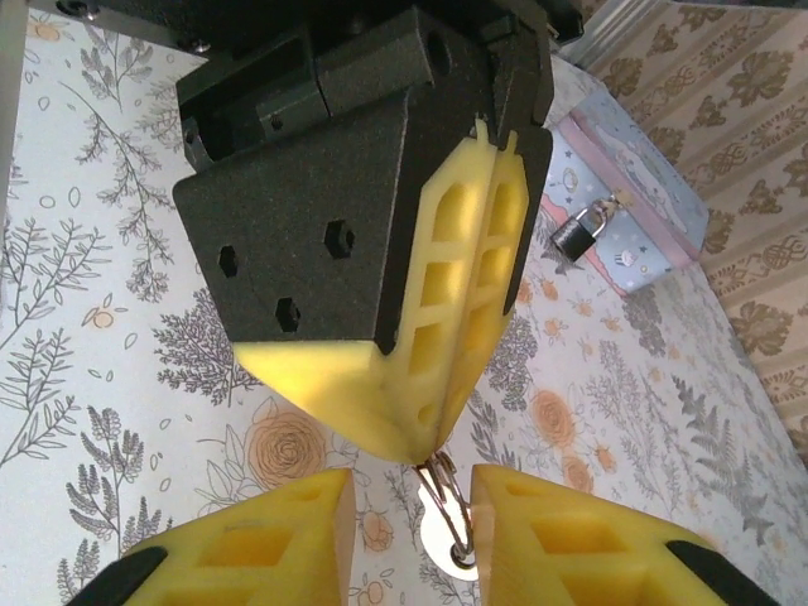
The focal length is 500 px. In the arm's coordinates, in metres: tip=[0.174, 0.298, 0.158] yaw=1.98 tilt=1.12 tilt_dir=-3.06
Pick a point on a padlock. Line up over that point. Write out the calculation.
Padlock: at (571, 239)
Spot straight below the gripper: (210, 563)
Error right in the picture ≈ 0.259 m
Error up in the picture ≈ 0.269 m
Picture right, in the arm's axes = (cos(yaw), sin(yaw)) = (cos(1.98), sin(1.98)) = (-0.398, 0.917)
Picture up, in the arm's axes = (-sin(yaw), cos(yaw)) = (-0.917, -0.398)
Move = error right · picture right + error up · picture up = 0.259 · (-0.398, 0.917) + 0.269 · (-0.917, -0.398) = (-0.350, 0.130) m
Target = tip + move = (0.174, 0.298) + (-0.350, 0.130) = (-0.176, 0.428) m
Distance to move = √((-0.350)² + 0.130²) = 0.373 m
Lined up already (within 0.02 m)? 0.373 ≥ 0.02, so no
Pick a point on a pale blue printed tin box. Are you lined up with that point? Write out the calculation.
Pale blue printed tin box: at (604, 157)
Spot straight below the gripper: (210, 563)
Error right in the picture ≈ 0.246 m
Error up in the picture ≈ 0.313 m
Picture right, in the arm's axes = (cos(yaw), sin(yaw)) = (cos(1.98), sin(1.98)) = (-0.398, 0.917)
Picture up, in the arm's axes = (-sin(yaw), cos(yaw)) = (-0.917, -0.398)
Move = error right · picture right + error up · picture up = 0.246 · (-0.398, 0.917) + 0.313 · (-0.917, -0.398) = (-0.385, 0.101) m
Target = tip + move = (0.174, 0.298) + (-0.385, 0.101) = (-0.211, 0.399) m
Distance to move = √((-0.385)² + 0.101²) = 0.398 m
Lined up (within 0.02 m)? 0.398 ≥ 0.02, so no
